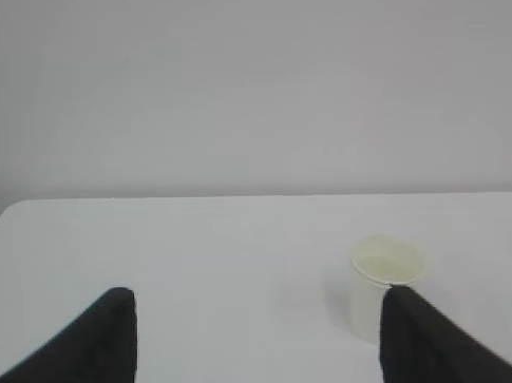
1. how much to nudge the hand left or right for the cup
0.128 m to the right.
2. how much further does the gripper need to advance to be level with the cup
0.353 m.
